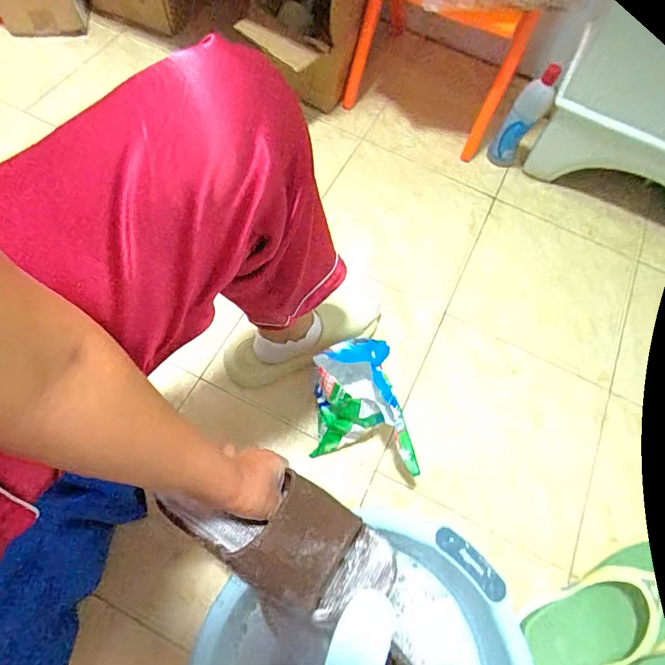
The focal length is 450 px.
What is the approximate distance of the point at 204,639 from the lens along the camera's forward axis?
1.774ft

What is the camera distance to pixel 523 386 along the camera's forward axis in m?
0.78

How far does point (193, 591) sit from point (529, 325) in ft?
2.27

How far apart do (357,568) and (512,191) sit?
79.9 cm

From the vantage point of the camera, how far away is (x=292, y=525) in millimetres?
435

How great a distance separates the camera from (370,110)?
1.02 metres

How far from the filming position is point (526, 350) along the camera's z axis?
0.80 meters

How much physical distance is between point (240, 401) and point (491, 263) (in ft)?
1.78

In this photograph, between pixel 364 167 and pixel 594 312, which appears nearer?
pixel 594 312

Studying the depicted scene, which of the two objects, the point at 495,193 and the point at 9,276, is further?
the point at 495,193

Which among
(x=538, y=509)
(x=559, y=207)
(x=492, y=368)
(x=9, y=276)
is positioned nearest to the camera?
(x=9, y=276)

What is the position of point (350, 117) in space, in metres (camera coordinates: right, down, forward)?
(0.041, -0.495, 1.026)

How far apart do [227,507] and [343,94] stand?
1.10 m

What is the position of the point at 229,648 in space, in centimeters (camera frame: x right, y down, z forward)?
(-12.3, 37.8, 53.3)

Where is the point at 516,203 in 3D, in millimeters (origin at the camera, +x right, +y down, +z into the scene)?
(383, -268, 928)

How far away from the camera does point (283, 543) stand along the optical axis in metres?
0.43

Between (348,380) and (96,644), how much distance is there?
478 mm

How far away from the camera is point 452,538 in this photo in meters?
0.51

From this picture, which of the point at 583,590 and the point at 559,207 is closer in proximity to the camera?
the point at 583,590

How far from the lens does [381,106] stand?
1022 millimetres

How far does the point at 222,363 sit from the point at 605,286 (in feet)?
2.37

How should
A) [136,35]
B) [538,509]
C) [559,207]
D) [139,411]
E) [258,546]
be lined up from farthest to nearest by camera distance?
1. [136,35]
2. [559,207]
3. [538,509]
4. [258,546]
5. [139,411]

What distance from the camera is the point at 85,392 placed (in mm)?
270
